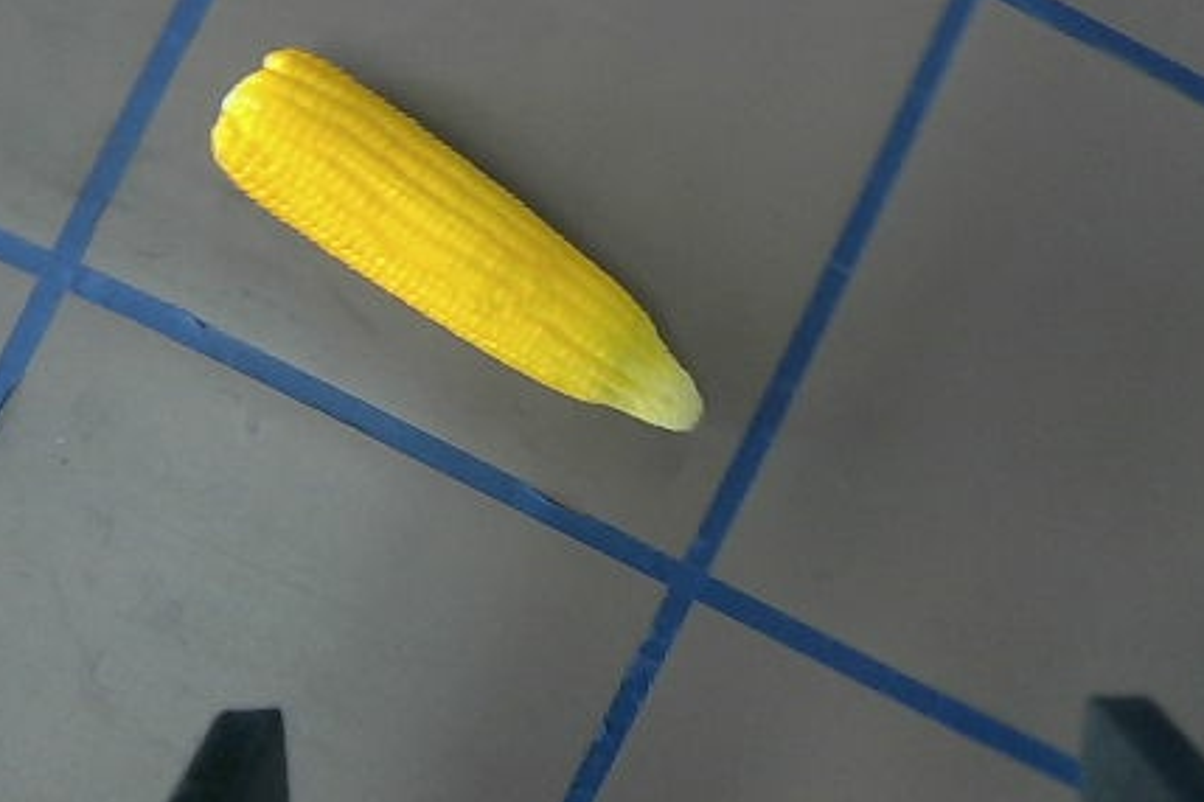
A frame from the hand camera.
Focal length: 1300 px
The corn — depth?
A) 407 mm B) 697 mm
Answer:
A
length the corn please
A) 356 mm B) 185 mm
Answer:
B
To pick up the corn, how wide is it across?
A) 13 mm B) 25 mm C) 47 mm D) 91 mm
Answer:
C
